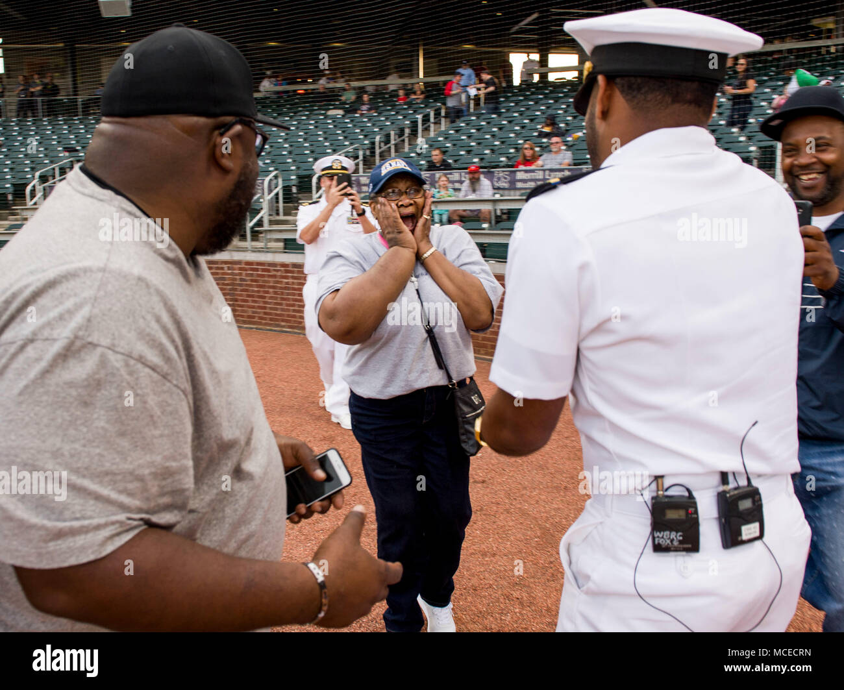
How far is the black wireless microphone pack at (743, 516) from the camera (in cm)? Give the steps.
Opposite edges: (740, 486), (740, 545)
Physical span ≈ 10.9 cm
Span in pixels = 545 − 486 = 59 px
Focal length ≈ 670 px
Distance from the camera = focal length × physical span / span in pixels = 670 × 10.9 / 59 = 123.8 cm
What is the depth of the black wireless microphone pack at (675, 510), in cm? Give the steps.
Opposite edges: (662, 476), (662, 552)
Physical span ≈ 13.8 cm
Span in pixels = 552 − 476 = 76 px
Distance from the camera = focal length × physical span / span in pixels = 670 × 13.8 / 76 = 121.7 cm
